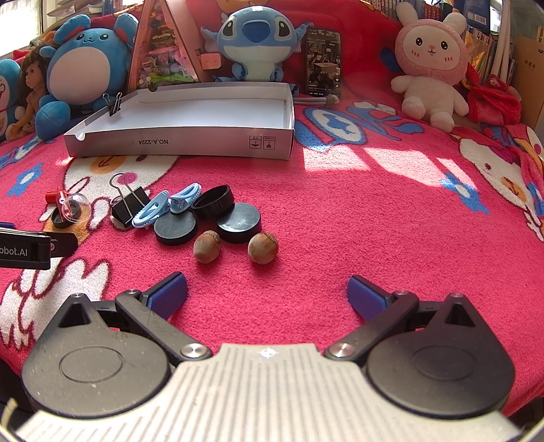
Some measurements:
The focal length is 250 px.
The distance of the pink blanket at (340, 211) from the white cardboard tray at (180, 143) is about 7.1 inches.
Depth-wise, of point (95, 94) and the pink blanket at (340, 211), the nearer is the pink blanket at (340, 211).
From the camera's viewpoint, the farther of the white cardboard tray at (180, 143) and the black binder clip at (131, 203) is the white cardboard tray.
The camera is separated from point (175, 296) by 5.0 inches.
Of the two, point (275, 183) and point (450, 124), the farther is point (450, 124).
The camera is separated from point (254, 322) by 5.3 inches.
